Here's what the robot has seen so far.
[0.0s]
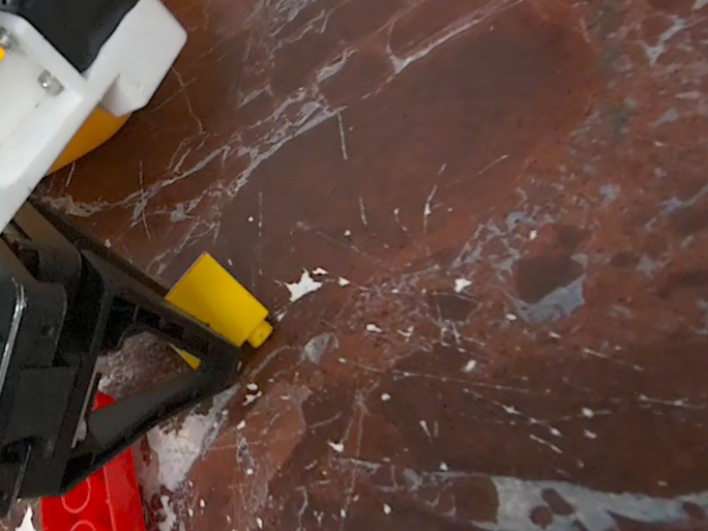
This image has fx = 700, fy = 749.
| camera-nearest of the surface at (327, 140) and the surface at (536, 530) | the surface at (536, 530) |
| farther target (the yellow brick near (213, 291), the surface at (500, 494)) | the yellow brick near (213, 291) |
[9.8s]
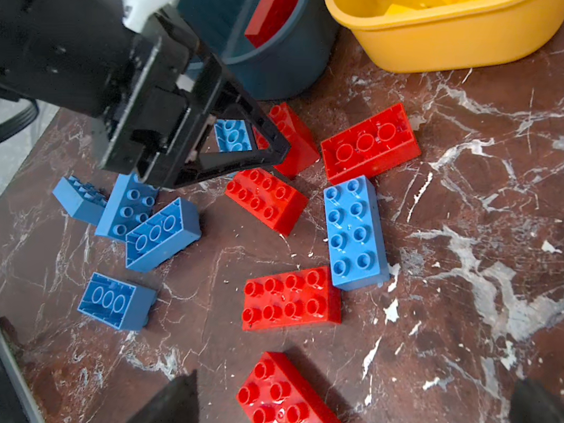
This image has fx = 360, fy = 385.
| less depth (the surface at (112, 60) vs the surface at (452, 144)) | the surface at (112, 60) |
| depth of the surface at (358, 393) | 209 millimetres |
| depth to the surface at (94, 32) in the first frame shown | 168 millimetres |
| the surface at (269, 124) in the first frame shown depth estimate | 304 millimetres |
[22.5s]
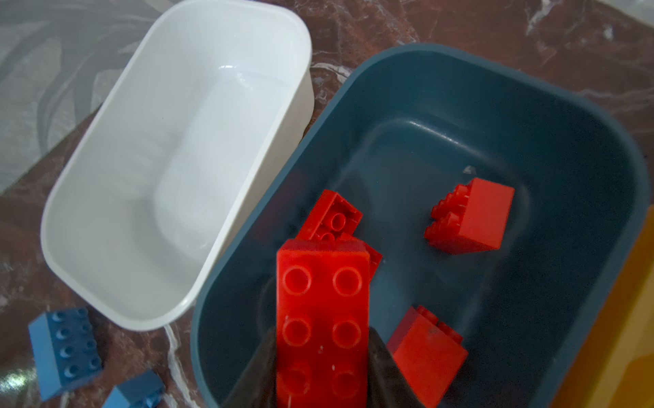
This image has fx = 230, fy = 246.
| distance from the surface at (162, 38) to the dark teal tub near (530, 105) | 296 millimetres |
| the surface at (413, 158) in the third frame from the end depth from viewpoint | 274 millimetres |
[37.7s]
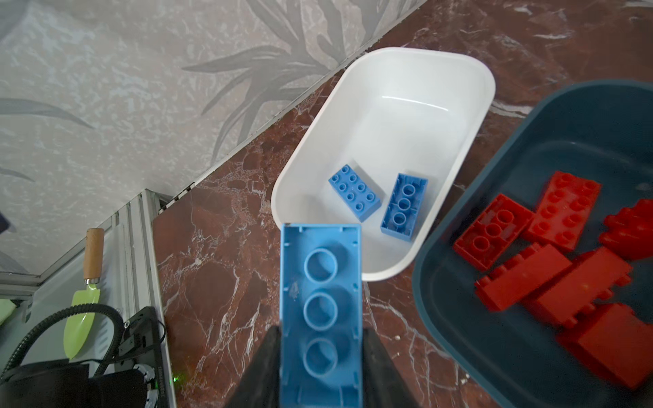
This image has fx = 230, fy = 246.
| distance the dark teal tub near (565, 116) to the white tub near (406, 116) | 149 millimetres |
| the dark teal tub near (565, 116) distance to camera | 212 millimetres |
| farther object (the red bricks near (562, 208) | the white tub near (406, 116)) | the white tub |
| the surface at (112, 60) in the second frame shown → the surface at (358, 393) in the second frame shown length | 207 millimetres |
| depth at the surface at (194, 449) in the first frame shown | 254 millimetres |
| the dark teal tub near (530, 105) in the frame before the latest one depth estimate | 137 millimetres |
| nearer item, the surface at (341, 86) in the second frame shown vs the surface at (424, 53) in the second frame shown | the surface at (424, 53) in the second frame shown |
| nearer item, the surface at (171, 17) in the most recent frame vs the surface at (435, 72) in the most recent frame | the surface at (435, 72) in the most recent frame |
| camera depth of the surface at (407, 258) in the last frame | 187 millimetres |
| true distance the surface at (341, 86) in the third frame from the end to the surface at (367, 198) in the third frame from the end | 115 millimetres |
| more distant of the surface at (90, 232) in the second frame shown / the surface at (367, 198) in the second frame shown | the surface at (90, 232) in the second frame shown |
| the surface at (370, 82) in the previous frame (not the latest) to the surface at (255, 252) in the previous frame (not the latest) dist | 139 millimetres |
